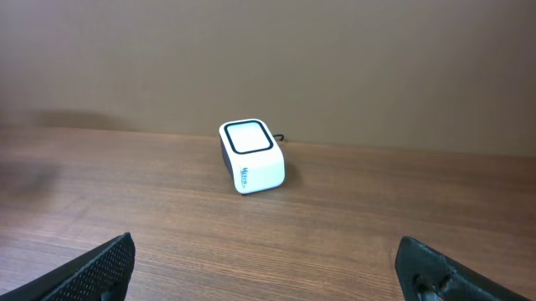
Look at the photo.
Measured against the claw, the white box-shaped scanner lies left.
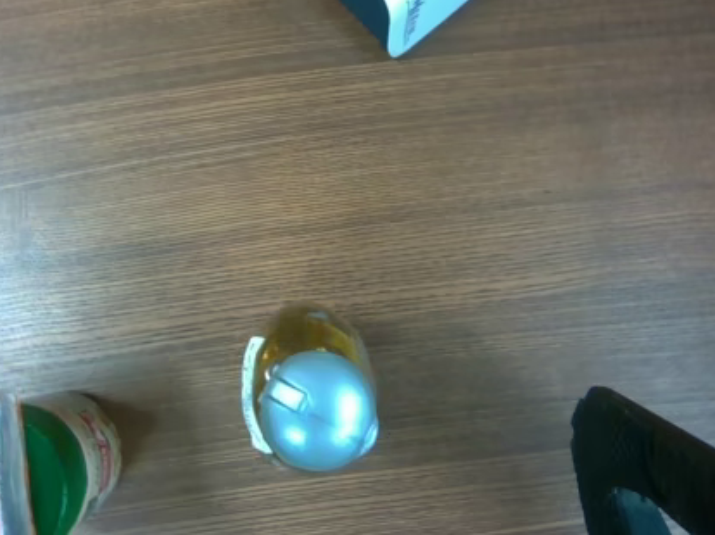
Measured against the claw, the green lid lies left.
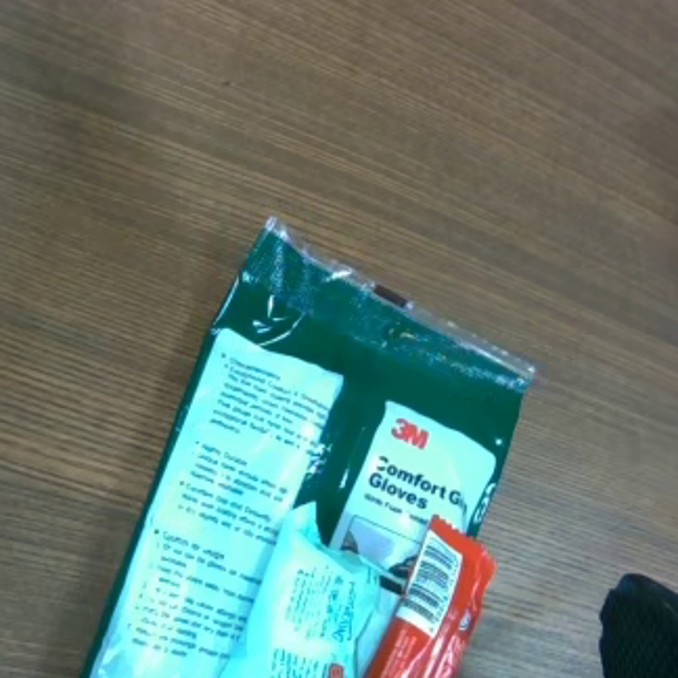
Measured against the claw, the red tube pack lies right.
